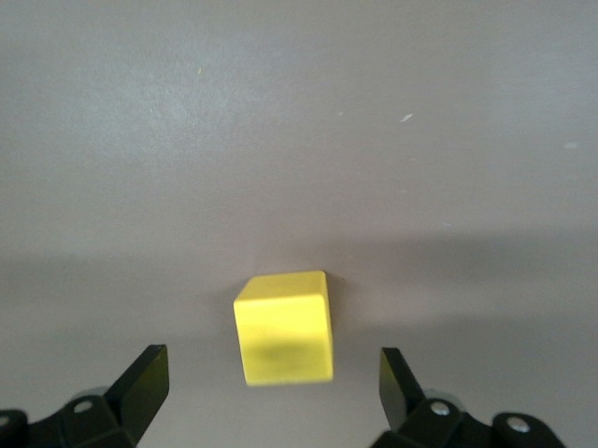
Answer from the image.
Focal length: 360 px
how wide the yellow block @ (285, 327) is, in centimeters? The yellow block @ (285, 327): about 5.0 cm.
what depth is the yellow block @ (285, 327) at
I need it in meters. Its depth is about 0.191 m.
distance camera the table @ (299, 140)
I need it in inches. Roughly 8.9 in.
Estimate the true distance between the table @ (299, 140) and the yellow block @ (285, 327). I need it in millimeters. 112 mm
